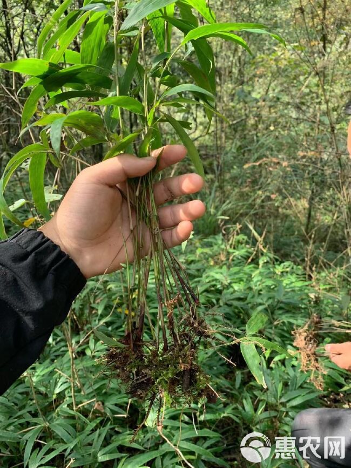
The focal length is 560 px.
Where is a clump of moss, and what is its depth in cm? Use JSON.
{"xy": [164, 365], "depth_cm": 61.9}
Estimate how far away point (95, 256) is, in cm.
75.0
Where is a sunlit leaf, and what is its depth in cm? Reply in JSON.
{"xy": [38, 183], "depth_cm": 67.6}
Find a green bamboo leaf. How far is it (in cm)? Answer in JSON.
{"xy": [224, 29], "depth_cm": 57.1}
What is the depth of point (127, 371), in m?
0.634
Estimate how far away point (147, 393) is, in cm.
63.3
